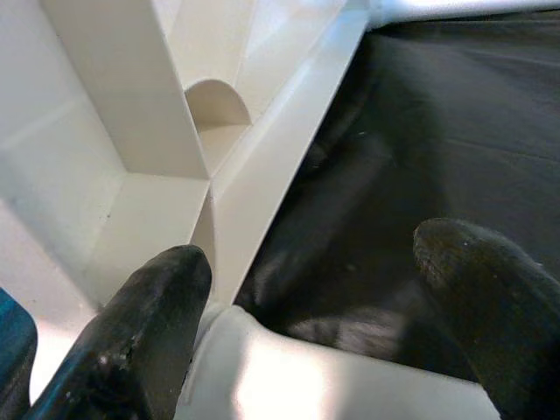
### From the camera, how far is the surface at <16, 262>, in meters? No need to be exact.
0.08

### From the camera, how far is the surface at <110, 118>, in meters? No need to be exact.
0.11

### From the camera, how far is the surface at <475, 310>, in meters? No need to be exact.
0.08

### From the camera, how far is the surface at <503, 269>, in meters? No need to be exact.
0.07

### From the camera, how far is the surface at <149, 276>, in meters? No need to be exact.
0.07

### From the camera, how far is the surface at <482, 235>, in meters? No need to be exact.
0.08

